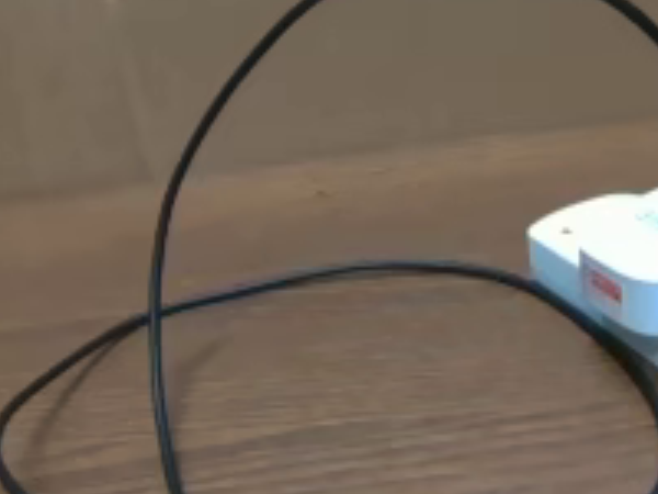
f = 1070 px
How much distance separates the camera from the point at (304, 482)? 0.385 m
How much distance separates the camera from the point at (435, 373)? 0.431 m
How much distance separates the camera from the point at (60, 133)? 0.644 m
How much distance separates the camera from the point at (643, 163)? 0.561 m
How much distance separates the camera from the point at (636, 393)? 0.401 m
How much distance separates the camera from the point at (399, 169)? 0.601 m
Quick one: depth of the point at (626, 350)? 0.419 m
In three-dimensional space, how far apart are the point at (399, 169) and the point at (435, 373)? 0.194 m
